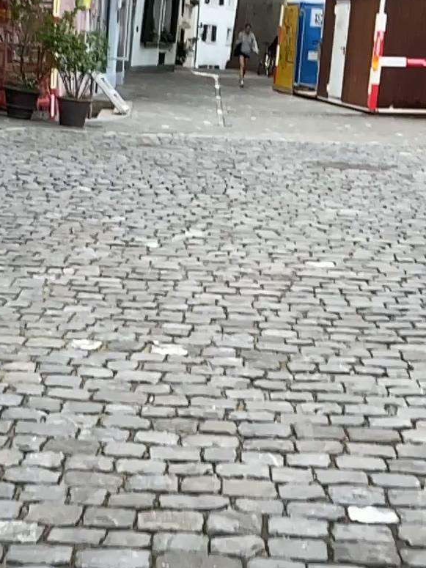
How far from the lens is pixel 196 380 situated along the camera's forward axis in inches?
166

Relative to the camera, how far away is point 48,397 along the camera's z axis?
3.96 meters

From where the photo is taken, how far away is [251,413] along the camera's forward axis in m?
3.91

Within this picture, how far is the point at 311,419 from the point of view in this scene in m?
3.89
